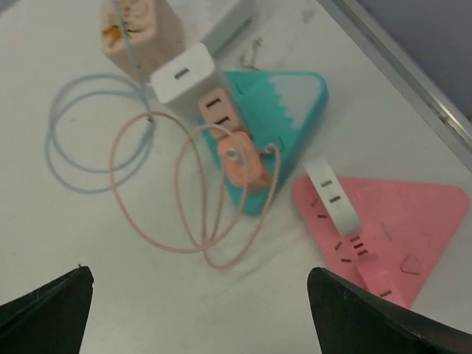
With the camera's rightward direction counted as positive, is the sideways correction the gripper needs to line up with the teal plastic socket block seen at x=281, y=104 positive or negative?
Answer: positive
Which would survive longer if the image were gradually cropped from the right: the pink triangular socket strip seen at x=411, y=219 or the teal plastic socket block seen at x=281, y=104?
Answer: the teal plastic socket block
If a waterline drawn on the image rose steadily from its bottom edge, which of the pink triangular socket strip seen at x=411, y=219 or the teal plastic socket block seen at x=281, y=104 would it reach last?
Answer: the teal plastic socket block
